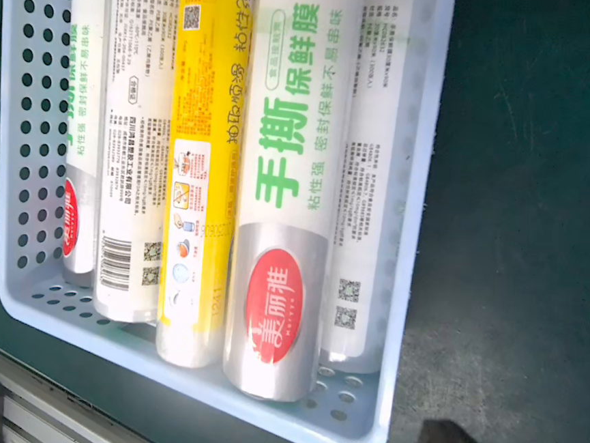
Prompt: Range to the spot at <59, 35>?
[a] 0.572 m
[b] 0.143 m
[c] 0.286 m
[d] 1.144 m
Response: c

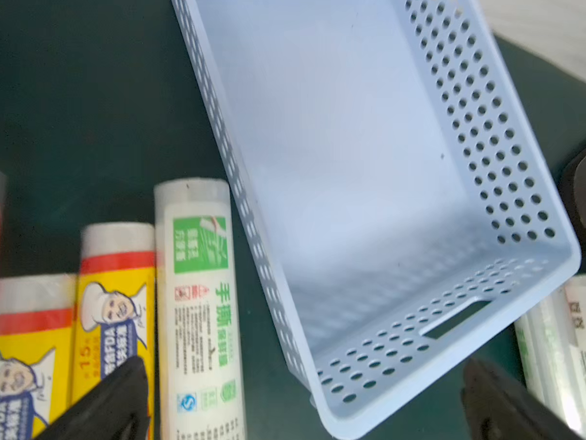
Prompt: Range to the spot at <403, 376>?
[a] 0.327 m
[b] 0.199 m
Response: b

